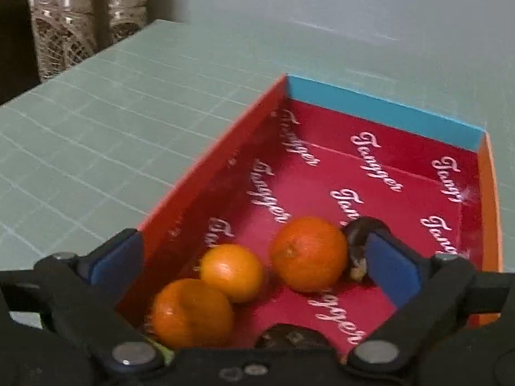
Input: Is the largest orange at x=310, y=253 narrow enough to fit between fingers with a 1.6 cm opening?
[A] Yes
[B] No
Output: [B] No
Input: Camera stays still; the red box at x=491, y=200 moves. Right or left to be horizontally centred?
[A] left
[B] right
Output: [A] left
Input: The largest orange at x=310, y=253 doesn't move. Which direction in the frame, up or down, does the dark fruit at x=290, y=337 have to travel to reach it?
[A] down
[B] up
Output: [B] up
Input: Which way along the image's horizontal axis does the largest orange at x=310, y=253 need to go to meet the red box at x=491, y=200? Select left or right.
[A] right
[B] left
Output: [A] right
